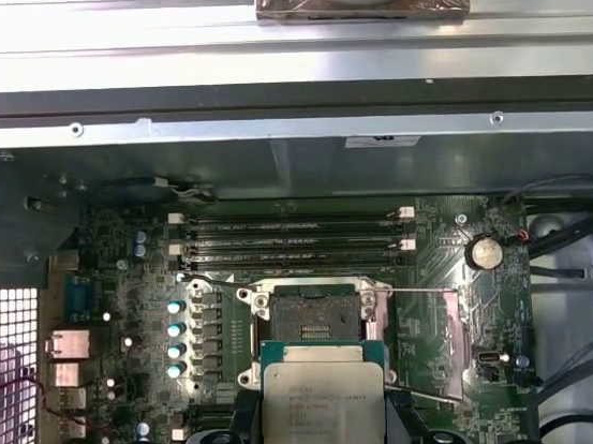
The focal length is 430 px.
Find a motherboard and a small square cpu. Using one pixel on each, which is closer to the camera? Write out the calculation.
Motherboard: pixel (177, 293), depth ~ 28.4 cm
Small square cpu: pixel (323, 389), depth ~ 15.1 cm
Depths: 15.1 < 28.4
Closer to the camera: small square cpu
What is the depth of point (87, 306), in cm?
28.1
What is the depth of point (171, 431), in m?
0.265
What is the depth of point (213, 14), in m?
0.324
